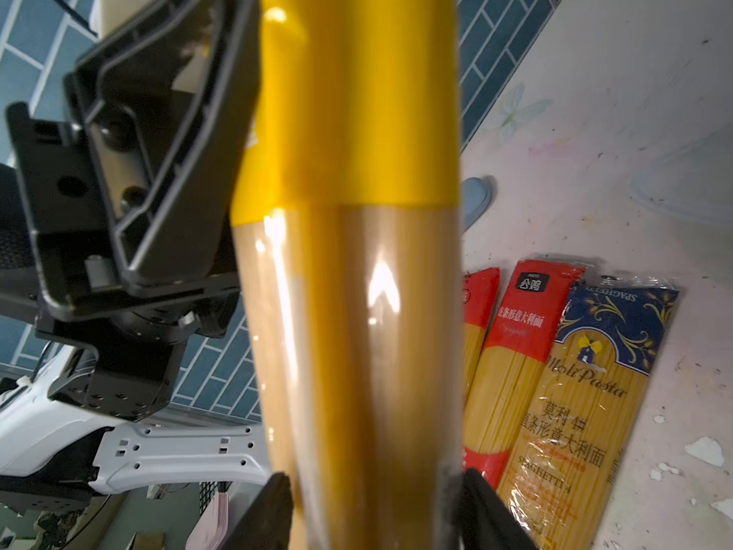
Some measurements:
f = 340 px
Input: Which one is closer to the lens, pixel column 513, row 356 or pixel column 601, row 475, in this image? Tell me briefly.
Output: pixel column 601, row 475
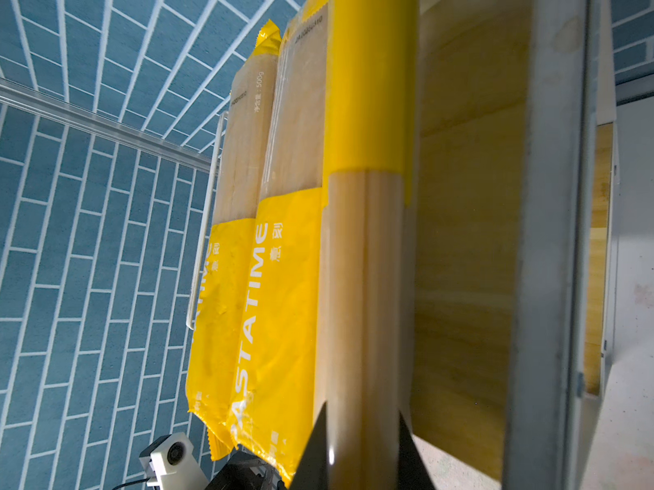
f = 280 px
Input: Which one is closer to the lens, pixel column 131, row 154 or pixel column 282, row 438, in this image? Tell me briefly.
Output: pixel column 282, row 438
